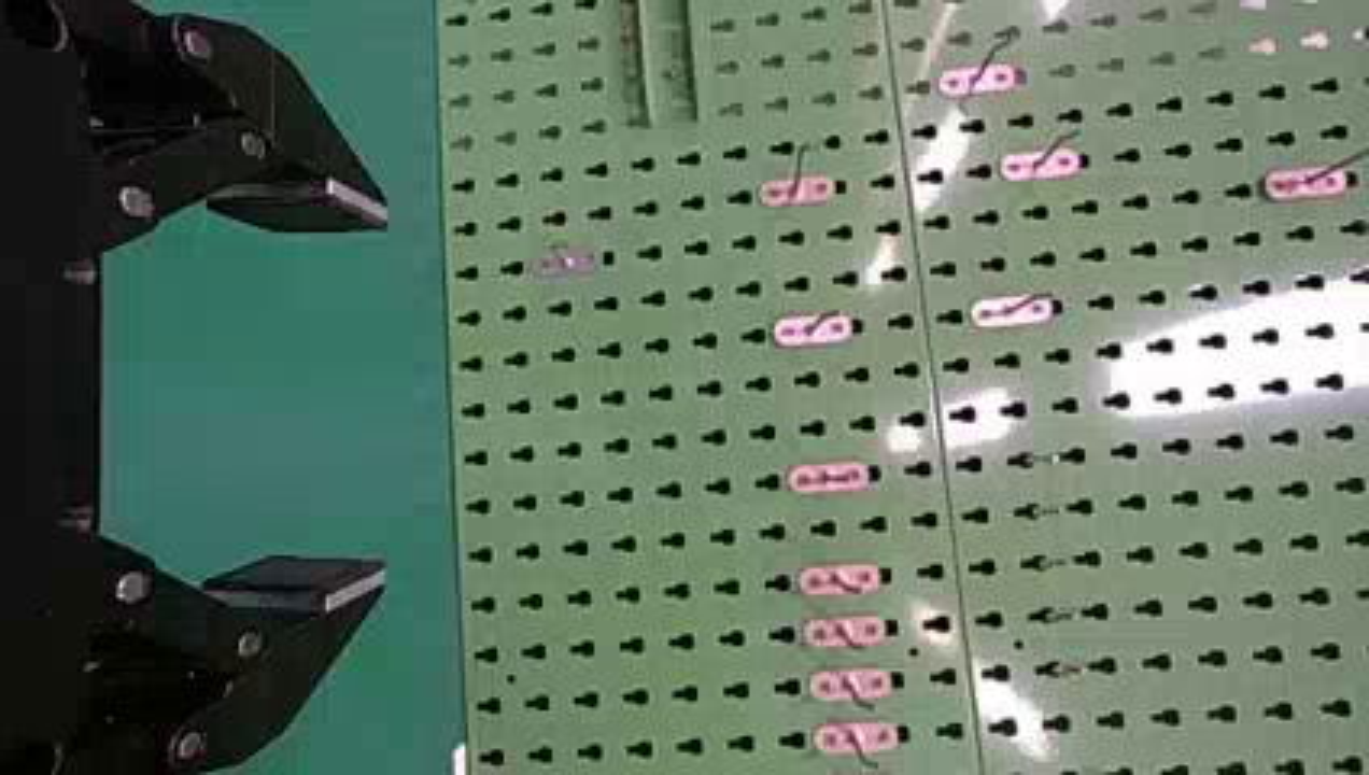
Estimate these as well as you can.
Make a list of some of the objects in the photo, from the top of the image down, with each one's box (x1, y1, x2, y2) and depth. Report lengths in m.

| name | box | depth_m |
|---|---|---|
| green perforated pegboard | [439, 0, 1369, 775] | 0.691 |
| pink pegboard hook | [940, 65, 1024, 97] | 0.716 |
| pink pegboard hook | [1001, 149, 1085, 181] | 0.701 |
| pink pegboard hook | [1266, 168, 1350, 203] | 0.679 |
| pink pegboard hook | [759, 174, 836, 207] | 0.721 |
| pink pegboard hook | [972, 294, 1062, 329] | 0.687 |
| pink pegboard hook | [775, 313, 856, 349] | 0.701 |
| pink pegboard hook | [788, 462, 872, 494] | 0.680 |
| pink pegboard hook | [798, 565, 881, 597] | 0.670 |
| pink pegboard hook | [804, 617, 888, 649] | 0.663 |
| pink pegboard hook | [810, 668, 894, 704] | 0.656 |
| pink pegboard hook | [814, 720, 901, 756] | 0.652 |

